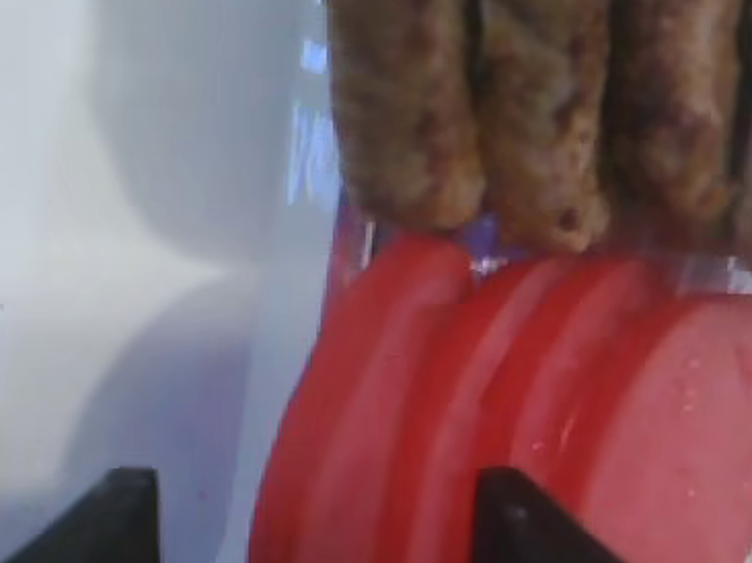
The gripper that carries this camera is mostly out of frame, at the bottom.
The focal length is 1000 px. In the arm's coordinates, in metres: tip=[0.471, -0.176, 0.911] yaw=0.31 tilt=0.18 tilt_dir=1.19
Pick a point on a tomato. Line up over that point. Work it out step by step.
Tomato: at (424, 524)
Spot straight below the gripper: (311, 520)
Offset right in the picture ≈ 0.018 m
Offset up in the picture ≈ -0.008 m
Picture right, in the arm's axes = (cos(yaw), sin(yaw)) = (cos(0.31), sin(0.31)) = (0.952, 0.305)
Picture up, in the arm's axes = (-sin(yaw), cos(yaw)) = (-0.305, 0.952)
Move = offset right × picture right + offset up × picture up = 0.018 × (0.952, 0.305) + (-0.008) × (-0.305, 0.952) = (0.020, -0.002) m
Target = tip + move = (0.471, -0.176) + (0.020, -0.002) = (0.491, -0.178) m
Distance to move = √(0.020² + (-0.002)²) = 0.02010 m
Lined up already (within 0.02 m)? 0.02010 ≥ 0.02, so no
